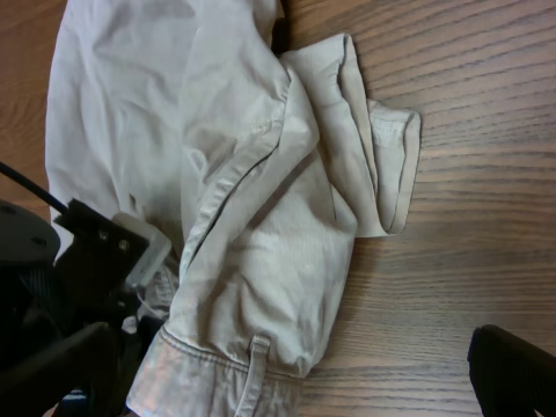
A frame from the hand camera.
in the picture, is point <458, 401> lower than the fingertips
Yes.
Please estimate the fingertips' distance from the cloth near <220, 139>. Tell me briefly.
The Euclidean distance from the gripper fingertips to the cloth near <220, 139> is 229 mm.
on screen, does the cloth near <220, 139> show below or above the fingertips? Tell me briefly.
In the camera image, the cloth near <220, 139> is above the fingertips.
